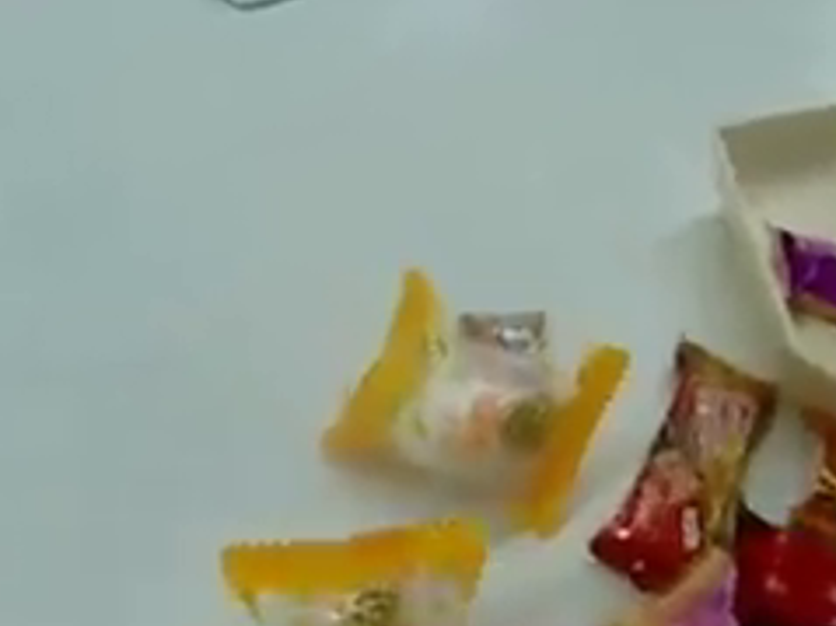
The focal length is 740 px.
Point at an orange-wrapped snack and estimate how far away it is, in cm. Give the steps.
Position in the image: (463, 396)
Edge pixels: (376, 361), (588, 443)
Size in the image = sqrt((588 - 376)^2 + (443 - 361)^2) = 227 px
True size ≈ 5.7 cm
Distance from the camera = focal length * true size / size in the image = 740 * 5.7 / 227 = 18.6 cm
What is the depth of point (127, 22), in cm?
37.1
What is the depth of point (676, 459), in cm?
18.6
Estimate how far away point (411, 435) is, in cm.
17.8
